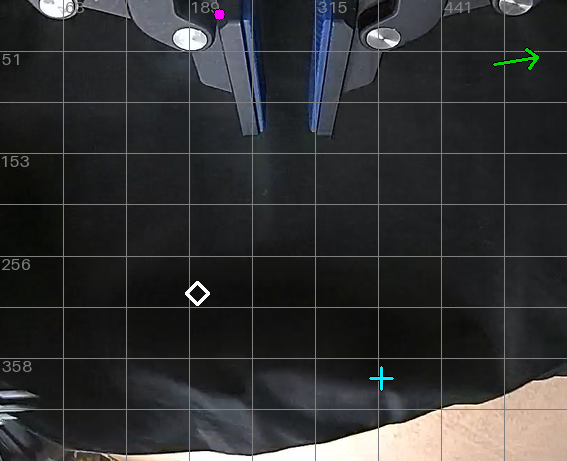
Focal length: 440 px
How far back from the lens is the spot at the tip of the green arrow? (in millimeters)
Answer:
roughly 114 millimeters
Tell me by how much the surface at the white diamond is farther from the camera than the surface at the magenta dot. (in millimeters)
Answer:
roughly 96 millimeters
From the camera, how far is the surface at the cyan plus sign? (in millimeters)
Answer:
roughly 157 millimeters
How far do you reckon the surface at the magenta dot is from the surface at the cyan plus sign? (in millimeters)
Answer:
roughly 138 millimeters
